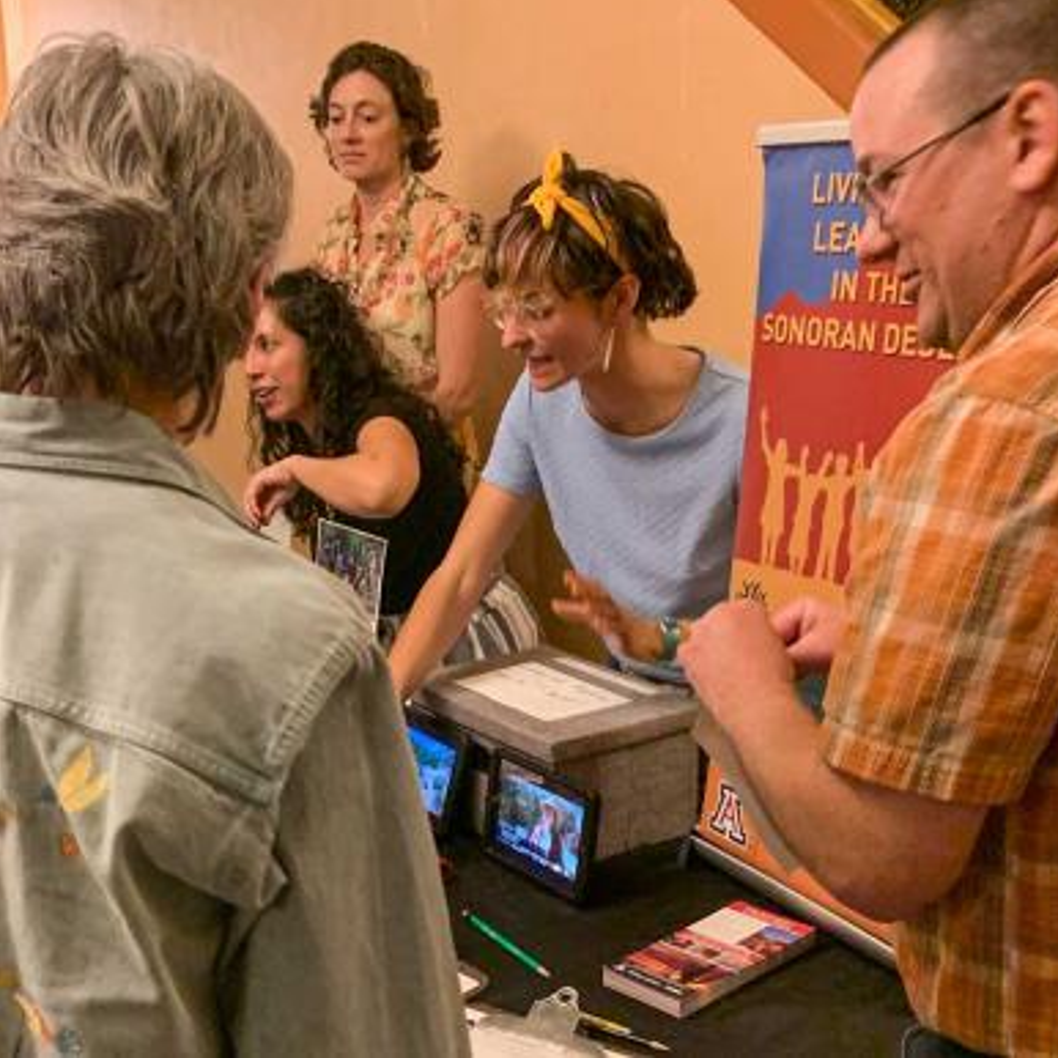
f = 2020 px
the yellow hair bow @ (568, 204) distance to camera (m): 2.1
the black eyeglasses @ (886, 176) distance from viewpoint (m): 1.4
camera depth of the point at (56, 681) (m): 1.2
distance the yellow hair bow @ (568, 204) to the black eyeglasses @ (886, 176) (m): 0.8
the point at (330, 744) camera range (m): 1.2
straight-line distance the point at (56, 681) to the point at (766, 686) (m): 0.5
